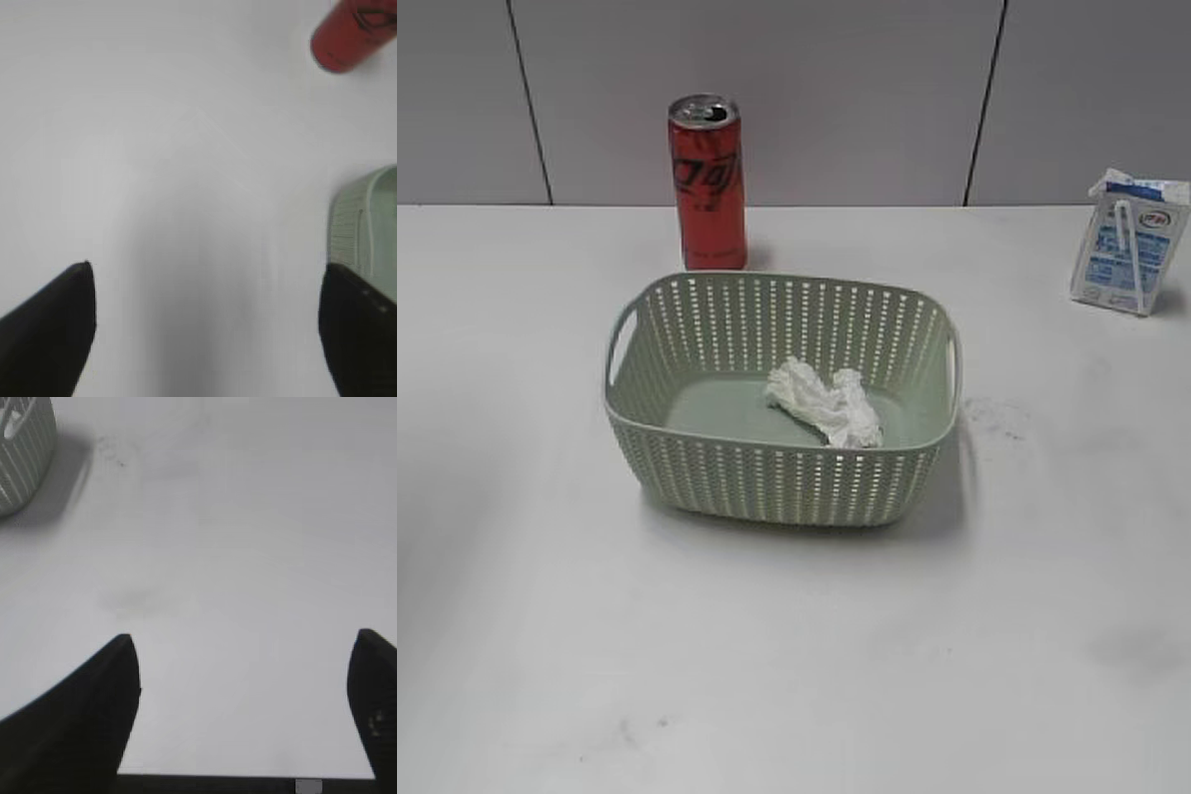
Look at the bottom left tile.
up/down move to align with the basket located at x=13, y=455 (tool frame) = up: 2 cm
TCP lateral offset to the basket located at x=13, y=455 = left: 21 cm
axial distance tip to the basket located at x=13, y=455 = 29 cm
